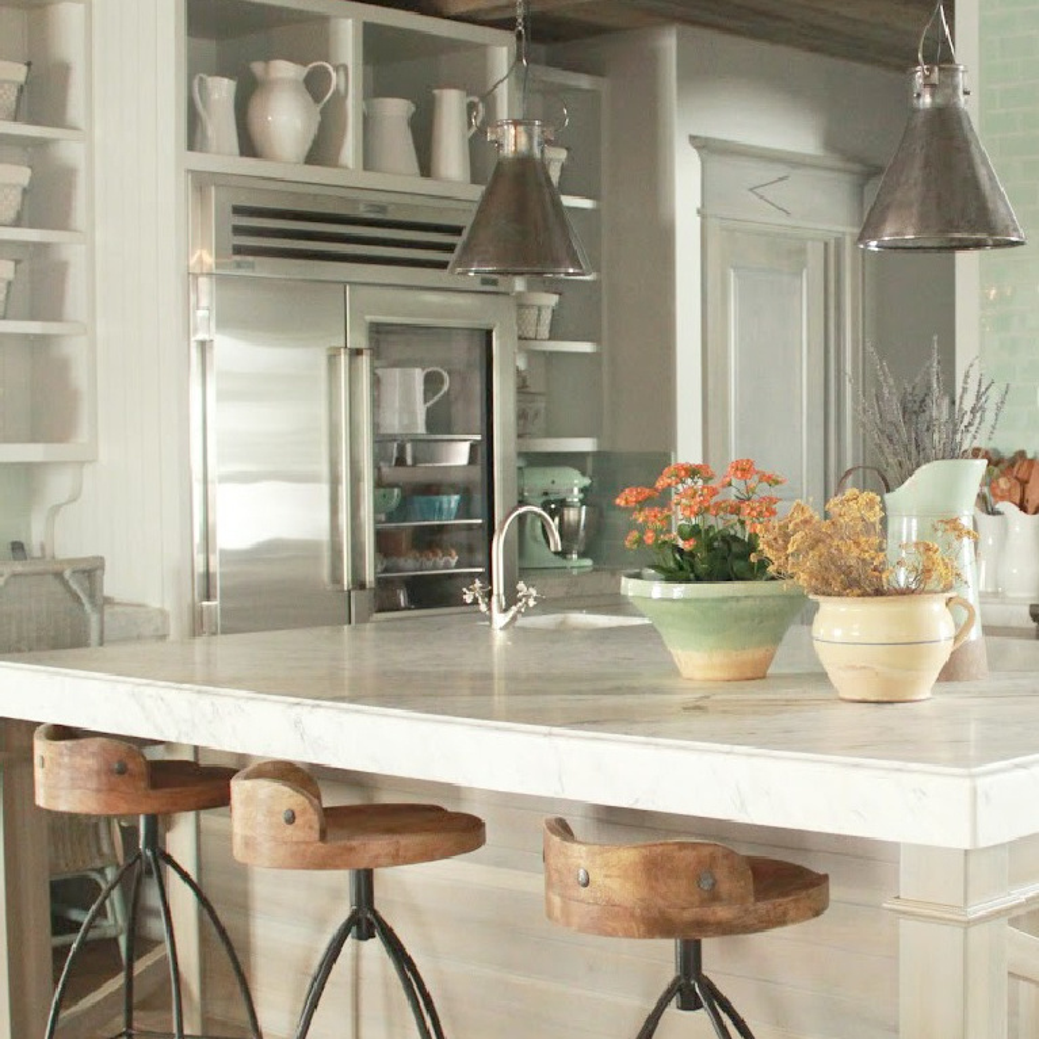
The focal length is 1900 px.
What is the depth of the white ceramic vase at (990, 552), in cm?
530.9
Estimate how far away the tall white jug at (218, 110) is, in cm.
521.5
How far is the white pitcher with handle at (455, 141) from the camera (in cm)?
577.7
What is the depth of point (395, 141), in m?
5.664
